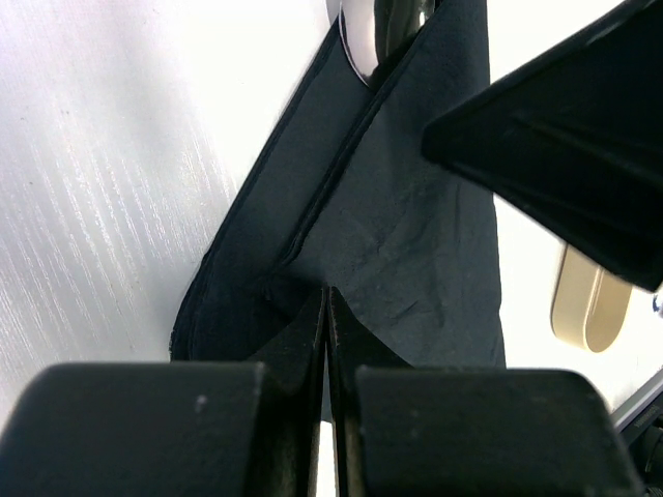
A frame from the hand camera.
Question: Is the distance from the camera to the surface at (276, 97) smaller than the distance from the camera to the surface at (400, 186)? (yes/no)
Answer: yes

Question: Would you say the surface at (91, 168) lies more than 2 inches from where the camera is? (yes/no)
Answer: yes

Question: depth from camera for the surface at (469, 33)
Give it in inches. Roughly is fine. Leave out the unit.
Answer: 6

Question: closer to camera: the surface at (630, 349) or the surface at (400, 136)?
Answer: surface at (400, 136)

